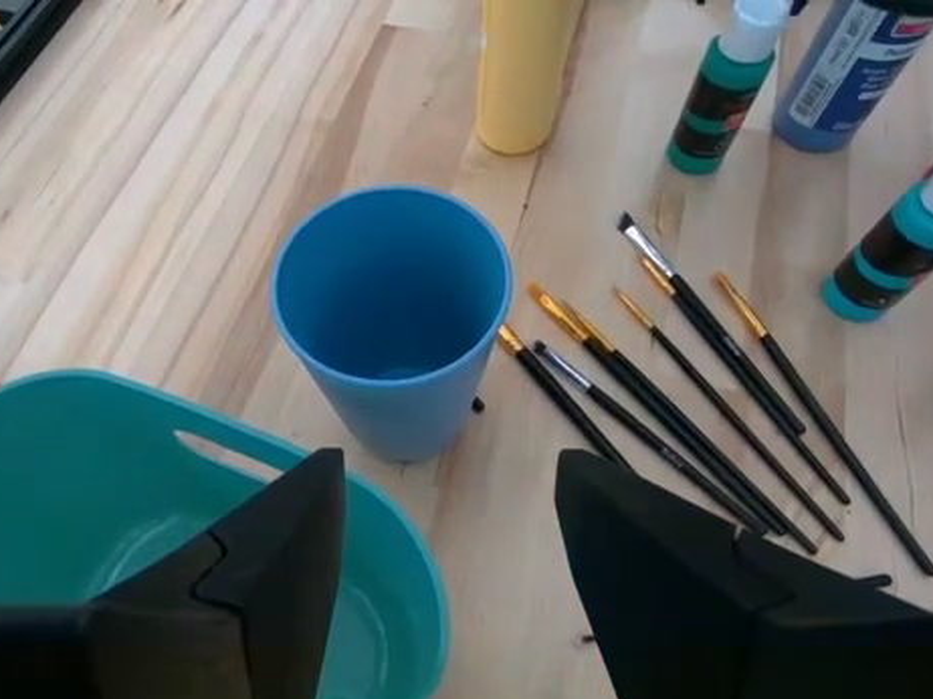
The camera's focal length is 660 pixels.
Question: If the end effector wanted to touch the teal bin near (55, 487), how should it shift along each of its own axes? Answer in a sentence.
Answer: To land the fingertips on the teal bin near (55, 487), translate the gripper 15.1 cm to the left, 8.3 cm down and 13.9 cm forward.

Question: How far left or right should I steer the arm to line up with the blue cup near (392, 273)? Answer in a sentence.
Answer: The left/right displacement of the blue cup near (392, 273) relative to the tool tip is 1.2 cm to the left.

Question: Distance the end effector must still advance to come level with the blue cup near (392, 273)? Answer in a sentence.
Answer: Depth-wise, along the approach, the blue cup near (392, 273) lies in front of the fingers by 18.8 cm.

